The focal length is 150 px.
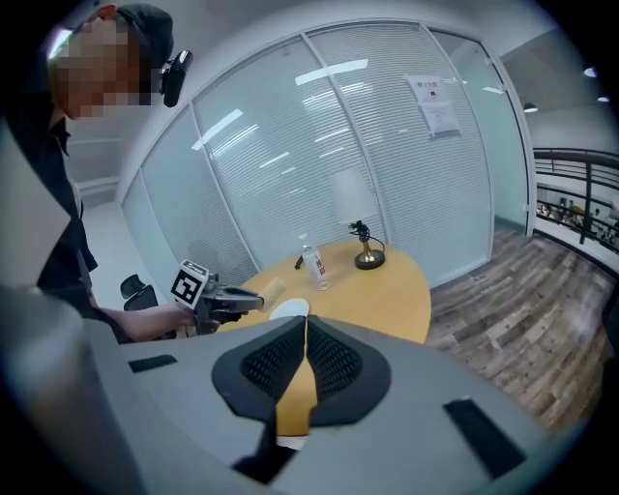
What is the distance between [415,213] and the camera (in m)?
0.921

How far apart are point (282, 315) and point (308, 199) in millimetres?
776

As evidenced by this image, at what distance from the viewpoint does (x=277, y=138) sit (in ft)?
2.896

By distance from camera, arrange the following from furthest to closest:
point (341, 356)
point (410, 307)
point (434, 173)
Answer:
point (434, 173) → point (410, 307) → point (341, 356)

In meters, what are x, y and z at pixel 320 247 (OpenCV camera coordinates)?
(0.076, 0.013, 1.022)

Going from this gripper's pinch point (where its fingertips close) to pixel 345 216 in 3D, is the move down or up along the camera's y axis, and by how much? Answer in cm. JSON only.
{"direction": "up", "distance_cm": 15.9}

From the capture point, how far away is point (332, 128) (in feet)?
2.671

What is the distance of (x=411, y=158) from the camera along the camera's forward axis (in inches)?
31.43

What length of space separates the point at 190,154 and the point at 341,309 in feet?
5.403

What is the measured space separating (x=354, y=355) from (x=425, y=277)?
1.563 feet

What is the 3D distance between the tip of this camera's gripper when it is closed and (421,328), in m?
0.335

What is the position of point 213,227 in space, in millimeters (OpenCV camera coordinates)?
(-874, -168, 1178)

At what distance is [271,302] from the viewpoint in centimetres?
32.3

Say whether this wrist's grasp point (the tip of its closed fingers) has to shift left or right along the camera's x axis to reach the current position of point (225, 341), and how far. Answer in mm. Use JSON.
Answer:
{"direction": "left", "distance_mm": 38}

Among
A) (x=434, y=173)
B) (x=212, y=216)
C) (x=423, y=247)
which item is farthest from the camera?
(x=212, y=216)

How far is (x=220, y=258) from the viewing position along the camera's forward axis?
50.58 inches

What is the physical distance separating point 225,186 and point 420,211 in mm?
1518

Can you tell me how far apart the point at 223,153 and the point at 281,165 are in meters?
0.520

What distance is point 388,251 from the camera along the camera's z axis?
2.044 feet

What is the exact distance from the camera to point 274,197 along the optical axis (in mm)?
1031

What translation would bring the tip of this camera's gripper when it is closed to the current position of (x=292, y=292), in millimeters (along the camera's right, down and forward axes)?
(-70, 154, 526)

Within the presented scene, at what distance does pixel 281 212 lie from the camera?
1058 mm

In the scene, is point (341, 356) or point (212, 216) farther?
point (212, 216)

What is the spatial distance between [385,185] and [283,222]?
0.777 m

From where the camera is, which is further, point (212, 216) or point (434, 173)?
point (212, 216)

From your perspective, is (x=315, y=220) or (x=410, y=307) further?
(x=315, y=220)

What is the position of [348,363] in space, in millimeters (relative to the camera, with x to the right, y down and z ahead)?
(20, 60, 61)
